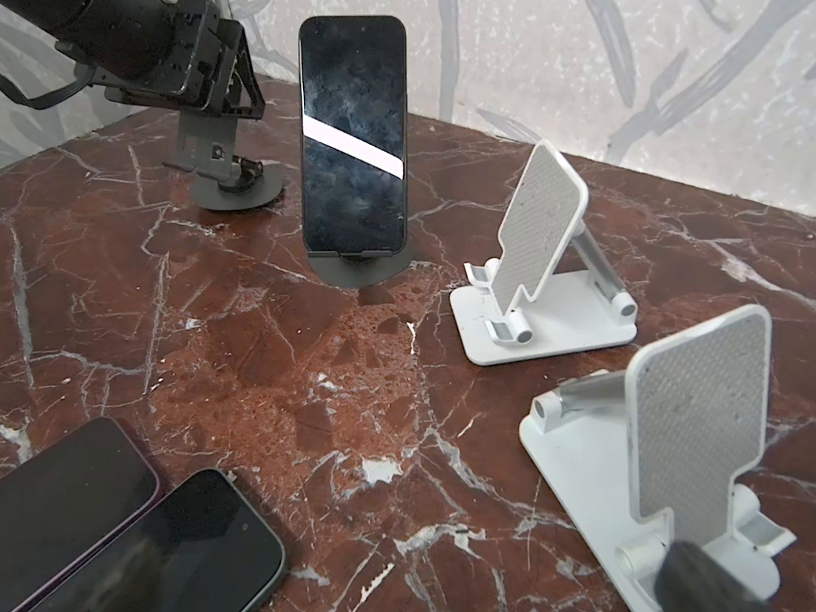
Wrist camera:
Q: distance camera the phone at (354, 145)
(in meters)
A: It's 0.336 m away.
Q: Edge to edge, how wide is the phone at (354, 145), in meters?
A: My estimate is 0.070 m.
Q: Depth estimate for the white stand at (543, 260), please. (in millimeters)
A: Maybe 271 mm.
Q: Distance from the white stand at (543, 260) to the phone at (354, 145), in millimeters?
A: roughly 147 mm
